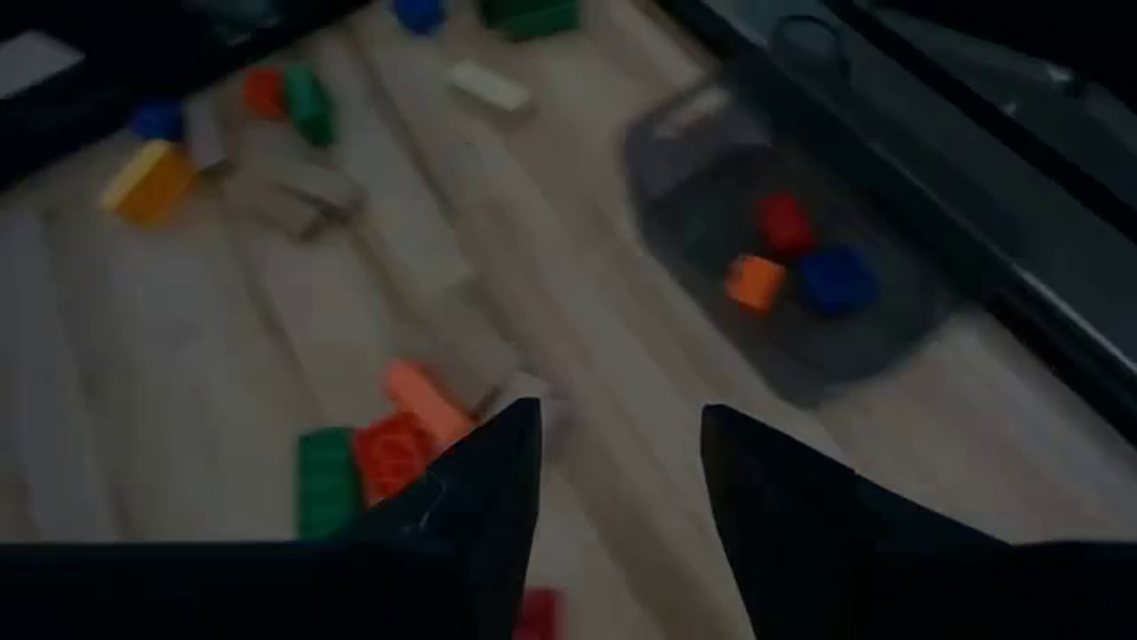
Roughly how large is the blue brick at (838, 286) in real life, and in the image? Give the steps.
Actual size ≈ 4.2 cm
Edge pixels: (820, 249), (851, 311)
Size in pixels = √((851 − 820)² + (311 − 249)²) = 69 px
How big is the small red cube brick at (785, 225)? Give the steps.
Actual size ≈ 4.1 cm
Edge pixels: (770, 196), (800, 254)
Size in pixels = √((800 − 770)² + (254 − 196)²) = 65 px
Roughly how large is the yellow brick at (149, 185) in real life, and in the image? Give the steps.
Actual size ≈ 6.6 cm
Edge pixels: (125, 217), (179, 149)
Size in pixels = √((179 − 125)² + (217 − 149)²) = 87 px
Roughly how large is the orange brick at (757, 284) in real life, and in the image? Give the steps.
Actual size ≈ 3.0 cm
Edge pixels: (730, 273), (777, 292)
Size in pixels = √((777 − 730)² + (292 − 273)²) = 51 px
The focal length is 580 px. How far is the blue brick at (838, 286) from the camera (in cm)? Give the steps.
Depth = focal length × actual size ÷ size in pixels = 580 × 4.2 ÷ 69 = 35.3 cm
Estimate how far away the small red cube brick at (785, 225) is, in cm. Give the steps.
Depth = focal length × actual size ÷ size in pixels = 580 × 4.1 ÷ 65 = 36.6 cm
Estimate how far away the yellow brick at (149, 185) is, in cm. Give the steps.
Depth = focal length × actual size ÷ size in pixels = 580 × 6.6 ÷ 87 = 44.0 cm
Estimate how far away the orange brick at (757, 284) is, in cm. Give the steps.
Depth = focal length × actual size ÷ size in pixels = 580 × 3.0 ÷ 51 = 34.1 cm
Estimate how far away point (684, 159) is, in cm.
39.9
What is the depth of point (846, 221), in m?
0.39
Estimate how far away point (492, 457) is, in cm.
7.9
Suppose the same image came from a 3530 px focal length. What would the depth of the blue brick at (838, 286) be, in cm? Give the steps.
Depth = focal length × actual size ÷ size in pixels = 3530 × 4.2 ÷ 69 = 214.9 cm
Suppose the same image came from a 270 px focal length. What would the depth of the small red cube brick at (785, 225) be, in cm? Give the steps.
Depth = focal length × actual size ÷ size in pixels = 270 × 4.1 ÷ 65 = 17.0 cm
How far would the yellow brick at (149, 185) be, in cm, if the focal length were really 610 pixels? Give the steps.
Depth = focal length × actual size ÷ size in pixels = 610 × 6.6 ÷ 87 = 46.3 cm
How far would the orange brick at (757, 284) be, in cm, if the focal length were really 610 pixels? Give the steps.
Depth = focal length × actual size ÷ size in pixels = 610 × 3.0 ÷ 51 = 35.9 cm
